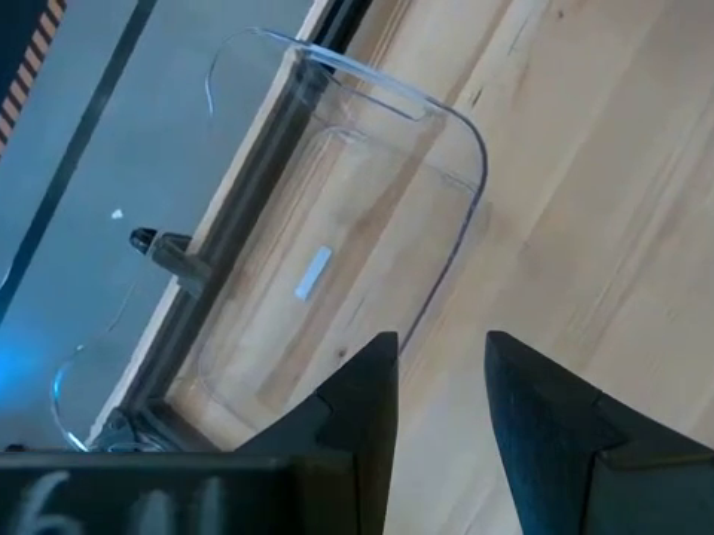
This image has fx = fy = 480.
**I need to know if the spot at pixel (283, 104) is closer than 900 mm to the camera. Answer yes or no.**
yes

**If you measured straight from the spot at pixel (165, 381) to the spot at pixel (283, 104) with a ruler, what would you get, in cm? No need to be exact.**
about 23 cm

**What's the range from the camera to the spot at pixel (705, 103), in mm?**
about 265 mm

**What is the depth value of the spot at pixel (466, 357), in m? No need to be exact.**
about 0.31 m

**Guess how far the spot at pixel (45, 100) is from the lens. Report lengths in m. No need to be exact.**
about 1.79 m

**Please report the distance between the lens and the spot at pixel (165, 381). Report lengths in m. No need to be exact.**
about 0.39 m

